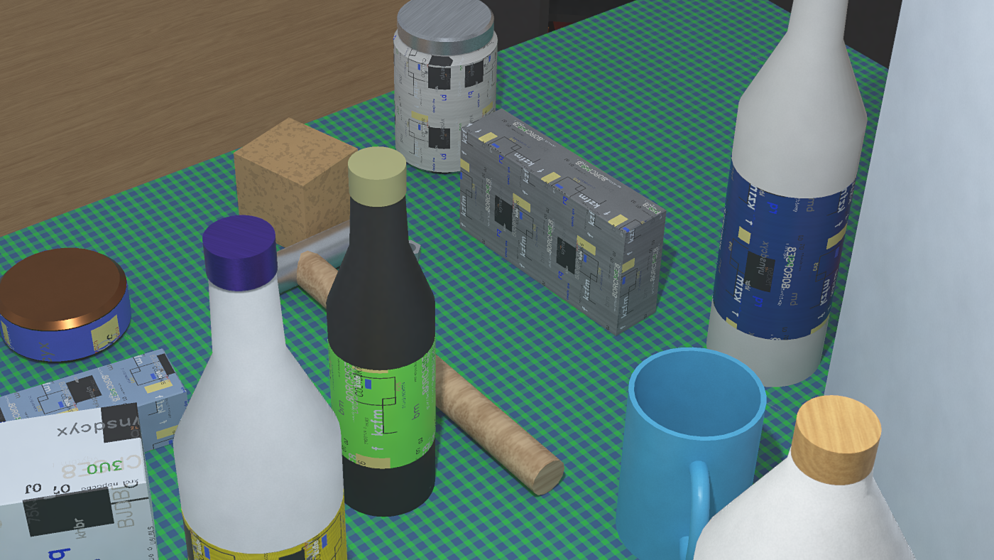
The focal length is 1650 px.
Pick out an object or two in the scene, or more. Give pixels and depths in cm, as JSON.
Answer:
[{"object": "can", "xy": [64, 305], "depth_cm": 106.0}, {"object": "bottle", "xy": [382, 346], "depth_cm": 88.8}]

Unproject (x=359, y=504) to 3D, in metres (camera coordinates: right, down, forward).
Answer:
(-0.081, 0.132, 0.969)

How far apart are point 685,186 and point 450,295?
220 mm

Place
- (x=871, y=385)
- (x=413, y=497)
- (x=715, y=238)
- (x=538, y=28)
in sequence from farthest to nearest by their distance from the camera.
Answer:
(x=538, y=28) → (x=715, y=238) → (x=413, y=497) → (x=871, y=385)

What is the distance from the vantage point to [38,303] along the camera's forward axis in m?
1.06

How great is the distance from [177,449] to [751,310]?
425 millimetres

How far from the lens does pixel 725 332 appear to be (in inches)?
41.72

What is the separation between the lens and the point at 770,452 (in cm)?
102.0

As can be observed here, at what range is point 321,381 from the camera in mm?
1061

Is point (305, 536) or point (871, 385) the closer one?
point (305, 536)

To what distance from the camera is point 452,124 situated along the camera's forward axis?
3.974 feet

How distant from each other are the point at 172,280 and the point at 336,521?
413 millimetres

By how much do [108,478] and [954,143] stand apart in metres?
0.47

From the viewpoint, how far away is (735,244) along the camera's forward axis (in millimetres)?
1018

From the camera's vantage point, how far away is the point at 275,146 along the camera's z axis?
1.16 metres

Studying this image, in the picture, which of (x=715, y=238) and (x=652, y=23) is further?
(x=652, y=23)

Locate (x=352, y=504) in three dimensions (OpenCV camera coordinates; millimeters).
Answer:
(-85, 132, 972)

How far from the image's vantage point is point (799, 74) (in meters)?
0.94
